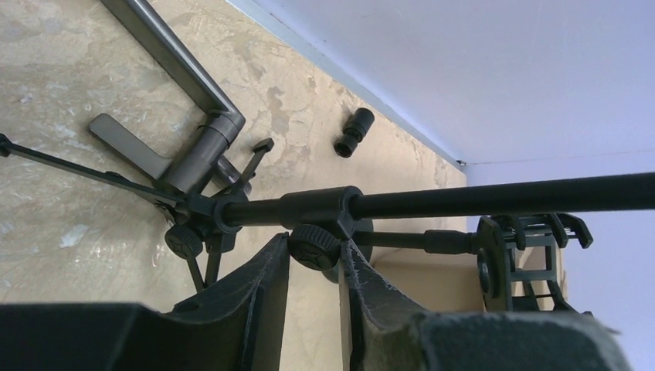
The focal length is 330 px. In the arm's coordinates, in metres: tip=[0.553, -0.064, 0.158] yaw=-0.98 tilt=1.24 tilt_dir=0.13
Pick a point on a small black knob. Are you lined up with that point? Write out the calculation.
Small black knob: pixel (314, 246)
Spot straight below the gripper: (207, 242)
Offset right in the image ≈ -0.010 m (as if seen from straight overhead; perspective puts the point's pixel right of the landing spot)
Offset up in the image ≈ -0.002 m
Image right, in the arm's axes = (cos(yaw), sin(yaw)) = (cos(-0.98), sin(-0.98)) = (0.557, -0.830)
Image up, in the arm's axes = (-sin(yaw), cos(yaw)) = (0.830, 0.557)
Move = offset right · image right + offset up · image up = -0.010 · (0.557, -0.830) + (-0.002) · (0.830, 0.557) = (-0.007, 0.007) m
Target = tip + move = (0.553, -0.064) + (-0.007, 0.007) = (0.546, -0.057) m
Length of the move = √((-0.007)² + 0.007²) = 0.010 m
Lined up (within 0.02 m)? 0.010 < 0.02, so yes
